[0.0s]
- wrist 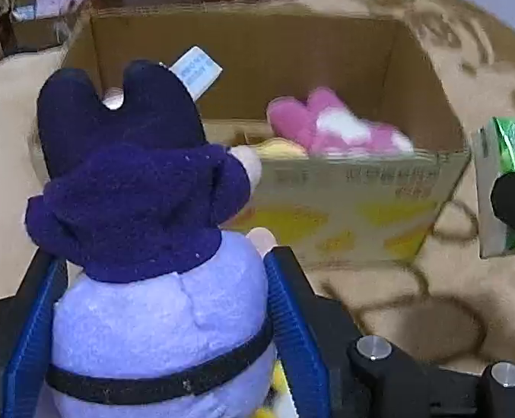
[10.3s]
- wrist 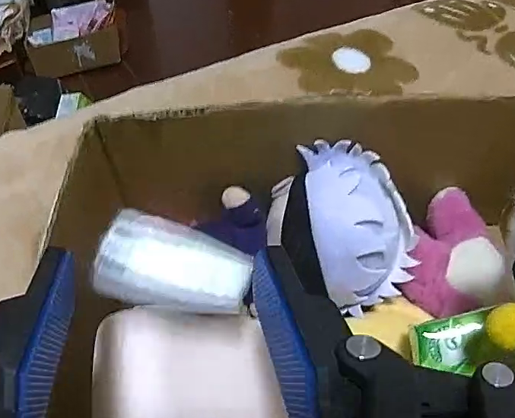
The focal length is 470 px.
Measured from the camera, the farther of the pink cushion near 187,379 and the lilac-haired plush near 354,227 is the lilac-haired plush.
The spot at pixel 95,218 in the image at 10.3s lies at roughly 8.0 inches from the camera.
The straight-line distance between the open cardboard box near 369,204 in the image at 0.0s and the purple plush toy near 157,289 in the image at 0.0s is 7.5 inches.
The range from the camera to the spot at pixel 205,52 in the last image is 48.7 inches.
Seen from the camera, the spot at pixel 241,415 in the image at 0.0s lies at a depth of 4.0 inches.
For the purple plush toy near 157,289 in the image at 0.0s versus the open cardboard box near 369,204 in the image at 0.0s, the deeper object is the open cardboard box.
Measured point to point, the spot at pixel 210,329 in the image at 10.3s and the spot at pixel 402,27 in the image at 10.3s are 15.1 inches apart.
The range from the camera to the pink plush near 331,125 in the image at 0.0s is 13.0 inches.
